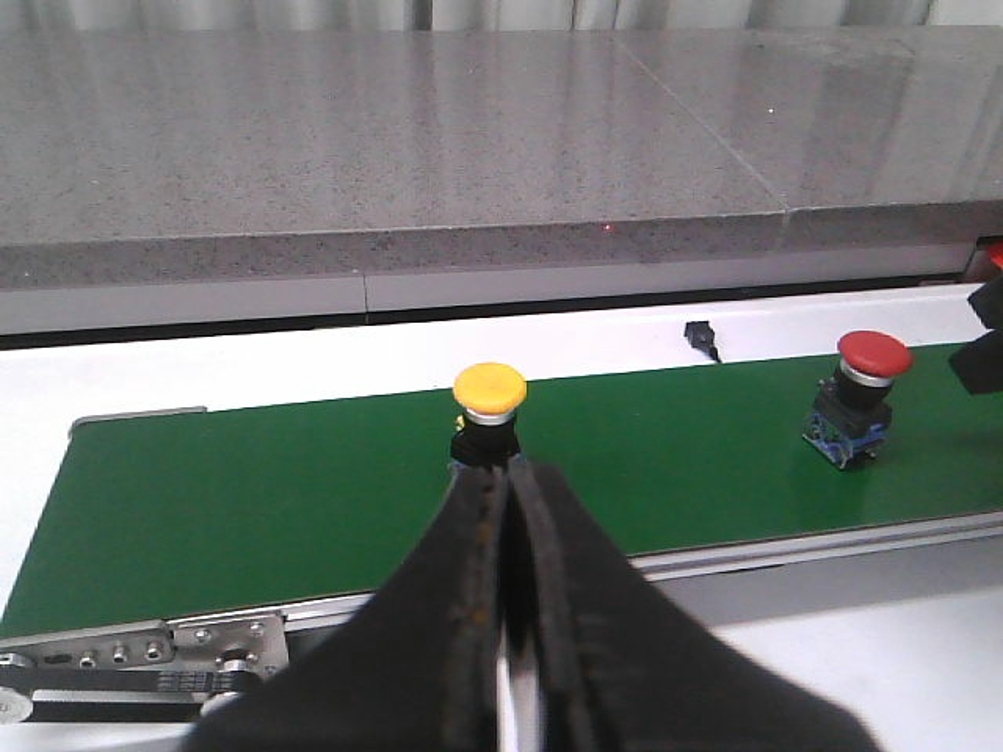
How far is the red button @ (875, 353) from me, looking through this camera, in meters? 0.417 m
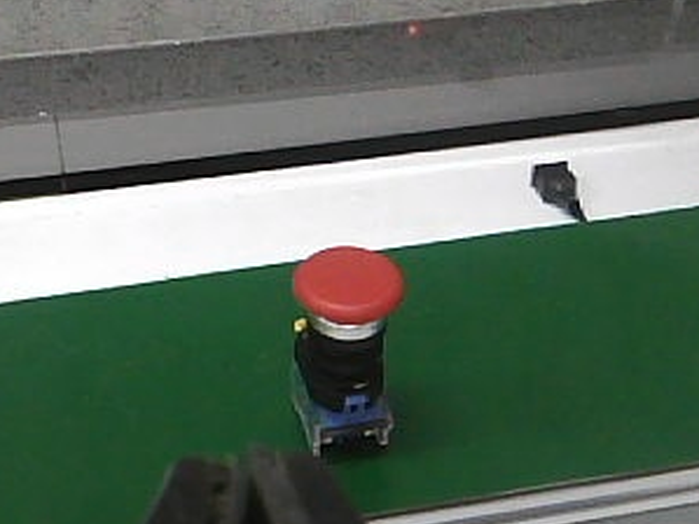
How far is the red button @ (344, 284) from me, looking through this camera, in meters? 0.386 m
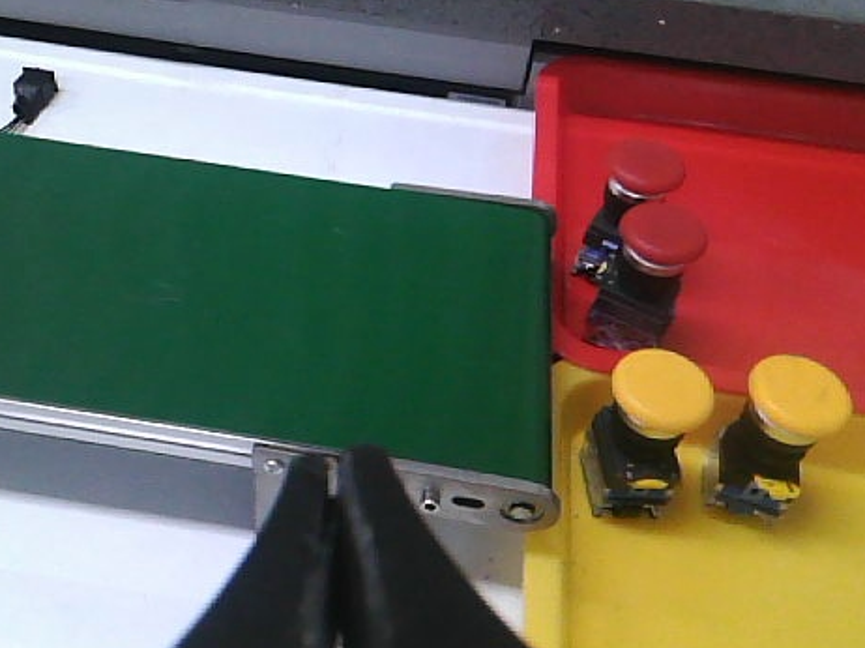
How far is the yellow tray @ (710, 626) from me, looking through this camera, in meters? 0.366 m
